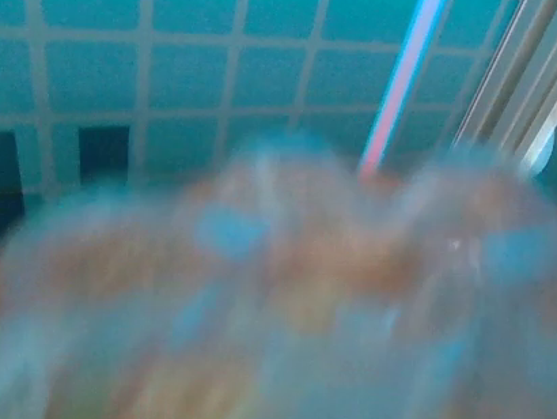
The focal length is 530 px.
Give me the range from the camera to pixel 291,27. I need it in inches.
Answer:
approximately 9.2 inches
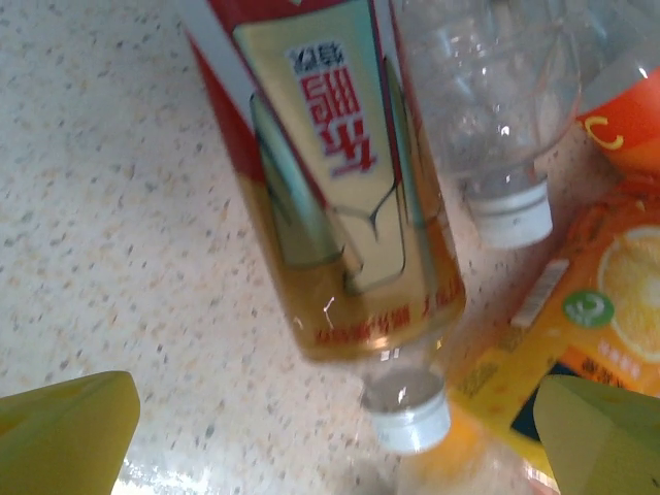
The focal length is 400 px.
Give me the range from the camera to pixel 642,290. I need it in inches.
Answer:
approximately 5.6 inches
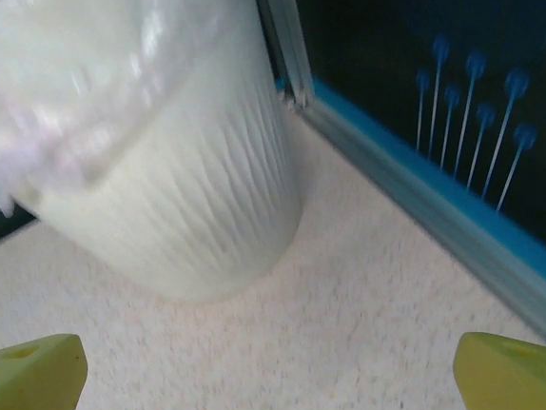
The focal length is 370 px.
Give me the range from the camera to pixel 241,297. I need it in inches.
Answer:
approximately 14.6 inches
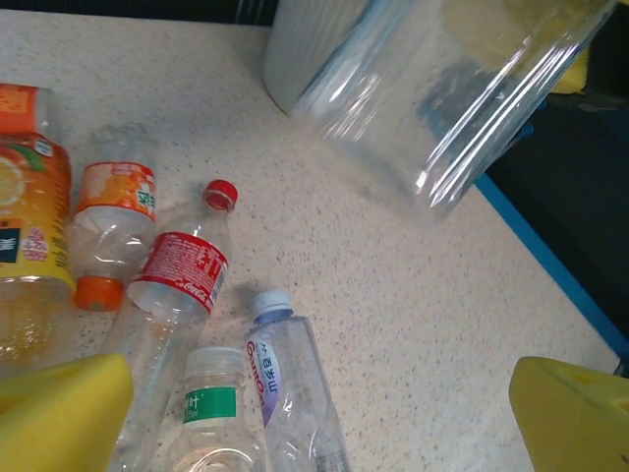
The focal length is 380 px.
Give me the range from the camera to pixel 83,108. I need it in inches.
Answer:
approximately 15.1 inches
